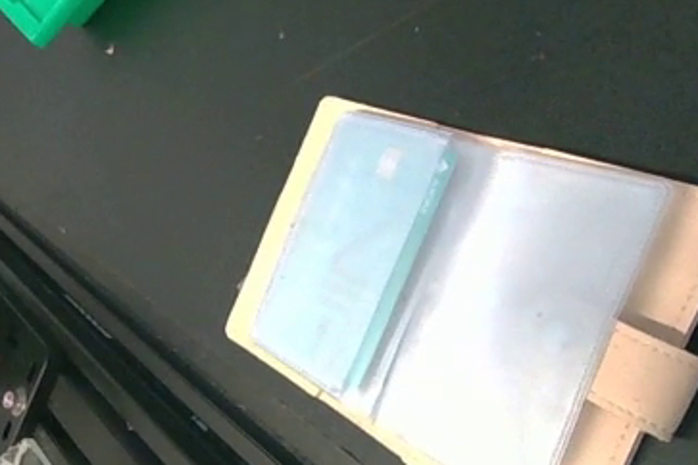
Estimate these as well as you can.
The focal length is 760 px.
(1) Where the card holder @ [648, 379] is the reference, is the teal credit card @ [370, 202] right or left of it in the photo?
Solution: left
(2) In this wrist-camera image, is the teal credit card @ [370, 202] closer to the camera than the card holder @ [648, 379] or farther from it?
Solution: farther
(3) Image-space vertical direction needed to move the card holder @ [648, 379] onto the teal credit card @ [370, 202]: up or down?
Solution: up
